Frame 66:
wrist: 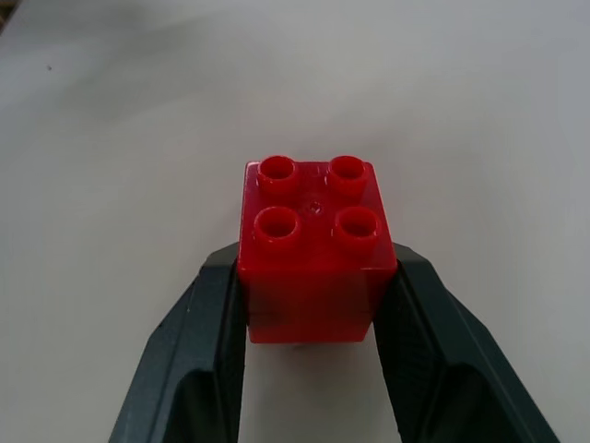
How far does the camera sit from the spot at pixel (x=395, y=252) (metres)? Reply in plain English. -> About 0.079m from the camera.
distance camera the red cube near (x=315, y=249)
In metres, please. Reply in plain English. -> Maybe 0.074m.
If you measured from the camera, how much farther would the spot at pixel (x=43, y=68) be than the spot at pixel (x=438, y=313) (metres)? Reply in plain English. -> Something like 0.123m.
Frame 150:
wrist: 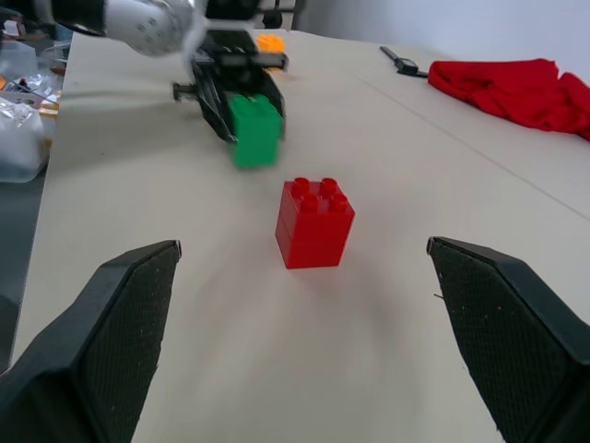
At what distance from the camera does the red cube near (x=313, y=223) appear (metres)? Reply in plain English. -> Roughly 0.186m from the viewpoint.
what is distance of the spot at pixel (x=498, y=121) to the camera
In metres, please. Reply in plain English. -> The camera is 0.510m from the spot at pixel (x=498, y=121).
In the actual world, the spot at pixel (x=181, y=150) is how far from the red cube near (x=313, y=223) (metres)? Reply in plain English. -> Close to 0.155m.
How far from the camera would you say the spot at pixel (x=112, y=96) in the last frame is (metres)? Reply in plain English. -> 0.356m or so.
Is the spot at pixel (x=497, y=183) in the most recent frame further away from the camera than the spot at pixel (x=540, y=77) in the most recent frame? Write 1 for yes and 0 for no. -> 0
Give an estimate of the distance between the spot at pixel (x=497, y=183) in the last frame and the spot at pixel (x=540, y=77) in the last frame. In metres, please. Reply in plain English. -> I get 0.286m.
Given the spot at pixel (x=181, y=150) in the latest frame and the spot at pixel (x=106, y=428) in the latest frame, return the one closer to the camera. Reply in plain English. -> The spot at pixel (x=106, y=428) in the latest frame is closer to the camera.
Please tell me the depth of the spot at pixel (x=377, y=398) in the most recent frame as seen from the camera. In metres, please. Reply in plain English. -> The depth is 0.148m.
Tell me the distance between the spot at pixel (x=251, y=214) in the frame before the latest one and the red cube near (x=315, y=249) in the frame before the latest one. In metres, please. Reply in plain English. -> Roughly 0.017m in a straight line.
